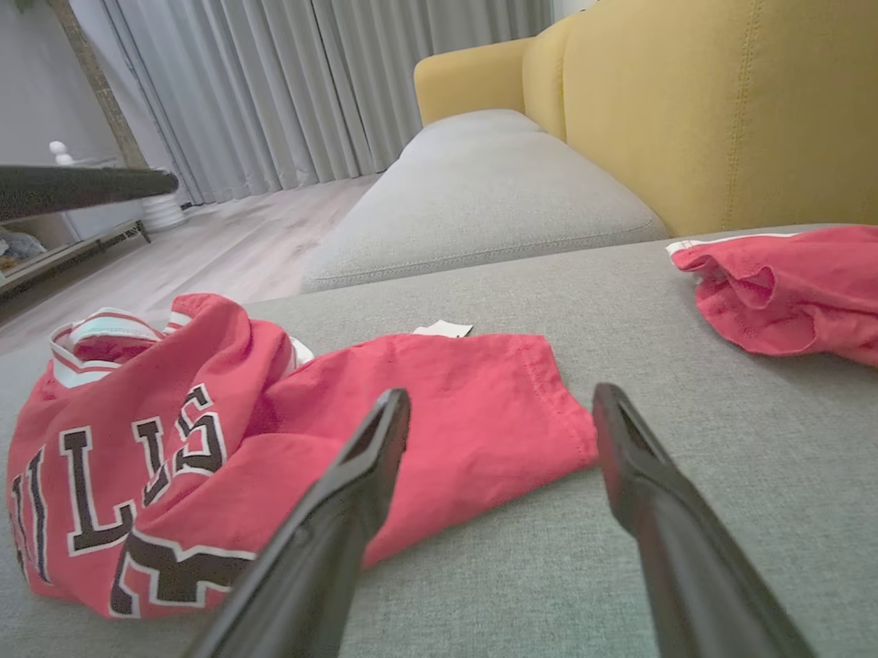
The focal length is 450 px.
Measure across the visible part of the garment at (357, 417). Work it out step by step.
Physical size ≈ 26.4 cm
Endpoints: (7, 489), (557, 376)
Size in pixels = √((557 - 7)² + (489 - 376)²) = 561 px
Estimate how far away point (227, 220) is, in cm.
283.8
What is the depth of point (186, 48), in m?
3.009
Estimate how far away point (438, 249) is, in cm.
61.8
